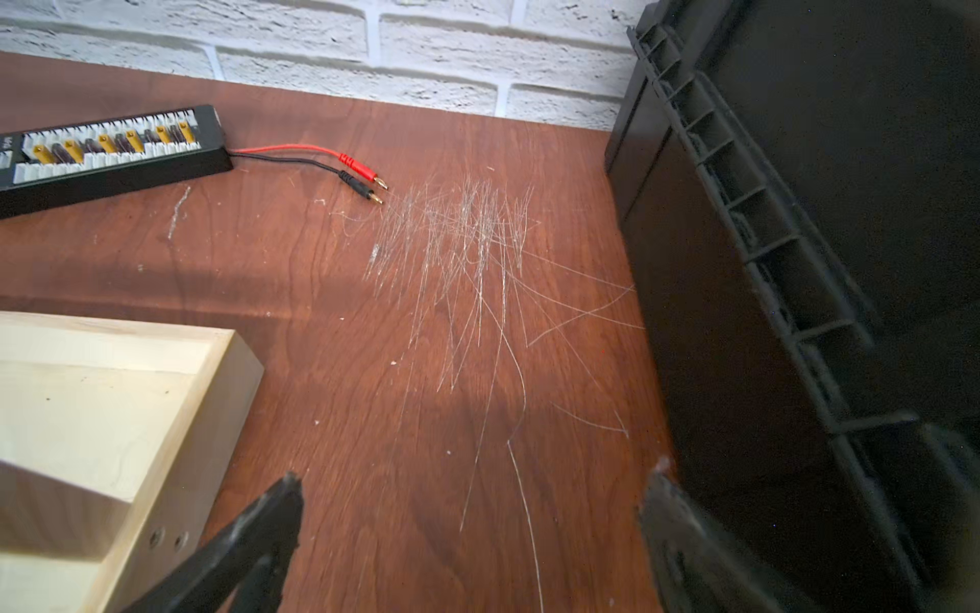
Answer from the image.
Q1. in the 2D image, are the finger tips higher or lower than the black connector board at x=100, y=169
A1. Lower

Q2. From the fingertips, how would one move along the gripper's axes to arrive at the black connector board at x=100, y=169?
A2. Left 0.255 metres / up 0.058 metres / forward 0.181 metres

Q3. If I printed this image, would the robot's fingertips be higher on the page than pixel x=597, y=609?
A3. Yes

